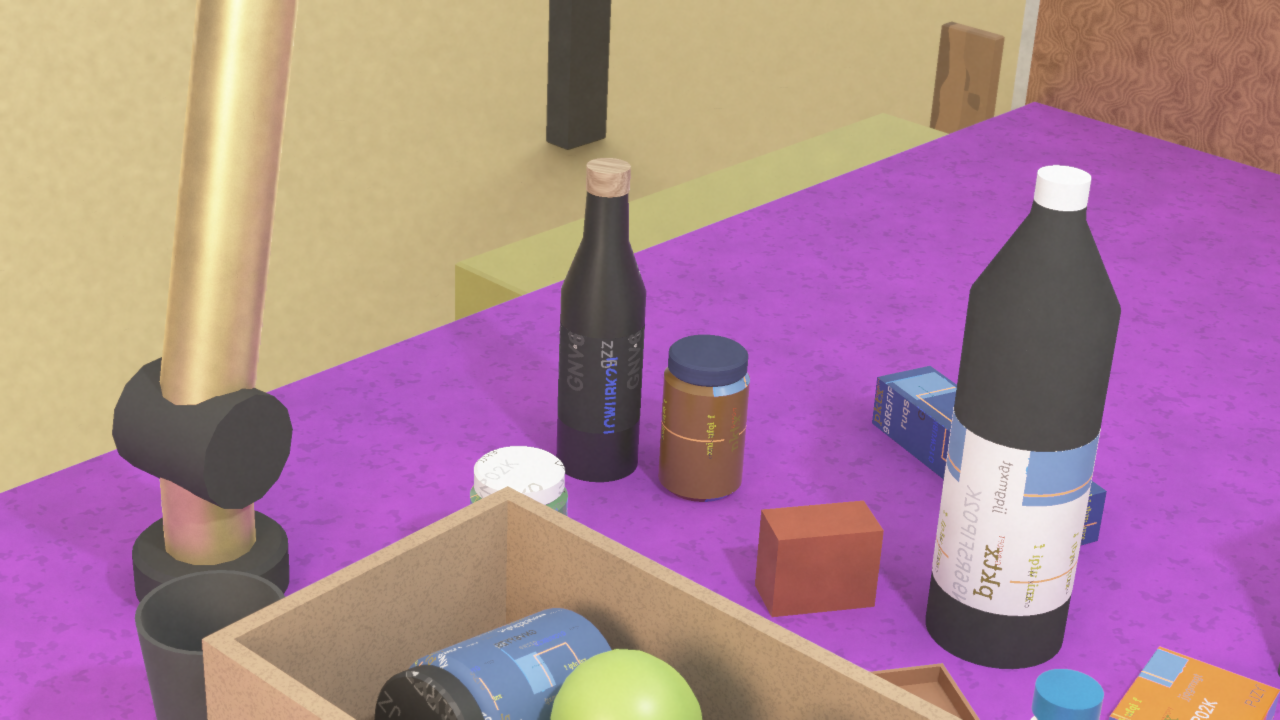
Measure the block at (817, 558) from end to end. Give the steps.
True span ≈ 8.0 cm
Opposite edges: (756, 564), (880, 553)
Span in the image = √((880 - 756)² + (564 - 553)²) = 124 px
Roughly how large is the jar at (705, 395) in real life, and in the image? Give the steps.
True span ≈ 11.8 cm
Opposite edges: (697, 501), (710, 335)
Span in the image = √((710 - 697)² + (501 - 335)²) = 167 px
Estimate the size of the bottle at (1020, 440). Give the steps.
True span ≈ 31.7 cm
Opposite edges: (981, 665), (1068, 167)
Span in the image = √((1068 - 981)² + (665 - 167)²) = 506 px
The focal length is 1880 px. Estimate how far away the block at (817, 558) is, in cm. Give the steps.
Depth = focal length × true span / span in the image = 1880 × 8.0 / 124 = 121.3 cm
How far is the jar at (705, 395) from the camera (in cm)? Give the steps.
Depth = focal length × true span / span in the image = 1880 × 11.8 / 167 = 132.8 cm
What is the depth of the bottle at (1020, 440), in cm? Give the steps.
Depth = focal length × true span / span in the image = 1880 × 31.7 / 506 = 117.8 cm
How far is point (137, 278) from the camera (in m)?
3.662
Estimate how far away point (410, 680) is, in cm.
87.6
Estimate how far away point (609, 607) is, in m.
0.966
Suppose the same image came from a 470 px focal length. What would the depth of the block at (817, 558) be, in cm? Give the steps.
Depth = focal length × true span / span in the image = 470 × 8.0 / 124 = 30.3 cm
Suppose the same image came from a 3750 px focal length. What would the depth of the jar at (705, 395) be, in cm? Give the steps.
Depth = focal length × true span / span in the image = 3750 × 11.8 / 167 = 265.0 cm
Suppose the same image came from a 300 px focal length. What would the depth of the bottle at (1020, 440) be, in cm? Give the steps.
Depth = focal length × true span / span in the image = 300 × 31.7 / 506 = 18.8 cm
